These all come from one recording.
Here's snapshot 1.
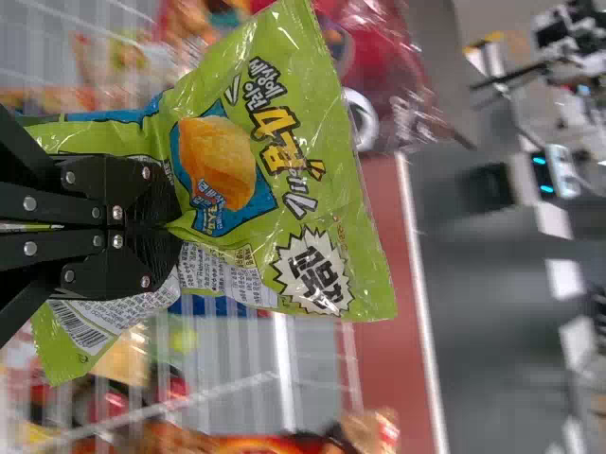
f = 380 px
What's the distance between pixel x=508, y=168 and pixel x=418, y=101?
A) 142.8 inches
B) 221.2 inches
A
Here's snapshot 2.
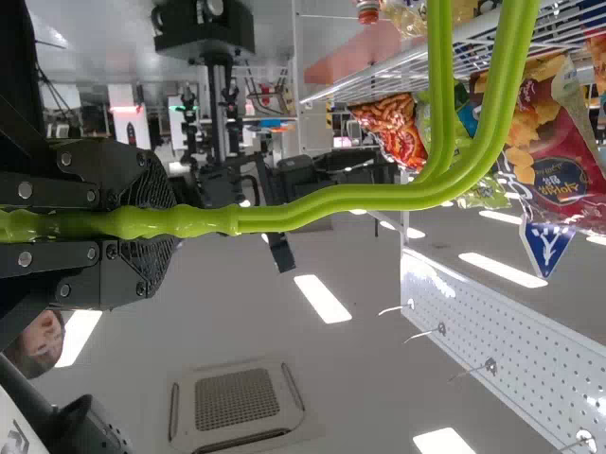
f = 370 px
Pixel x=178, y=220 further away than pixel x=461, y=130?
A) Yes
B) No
B
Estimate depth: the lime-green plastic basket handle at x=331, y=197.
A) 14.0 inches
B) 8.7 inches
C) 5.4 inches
C
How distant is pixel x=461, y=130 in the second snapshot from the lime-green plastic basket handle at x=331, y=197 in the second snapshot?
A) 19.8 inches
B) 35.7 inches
A
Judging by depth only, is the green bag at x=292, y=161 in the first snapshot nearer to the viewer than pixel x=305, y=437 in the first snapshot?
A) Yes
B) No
A
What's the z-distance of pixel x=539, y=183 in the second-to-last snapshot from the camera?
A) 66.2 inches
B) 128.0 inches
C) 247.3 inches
B
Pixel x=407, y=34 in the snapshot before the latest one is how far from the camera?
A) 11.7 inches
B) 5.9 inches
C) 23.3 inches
A
